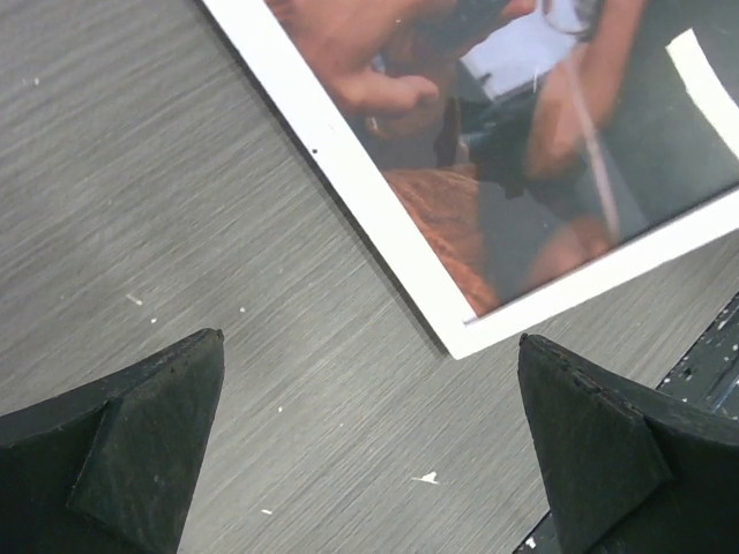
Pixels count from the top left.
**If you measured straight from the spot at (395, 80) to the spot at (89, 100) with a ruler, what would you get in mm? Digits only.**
196

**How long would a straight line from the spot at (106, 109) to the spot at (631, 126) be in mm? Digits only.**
333

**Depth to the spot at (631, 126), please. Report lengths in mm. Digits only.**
314

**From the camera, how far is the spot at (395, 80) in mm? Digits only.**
339

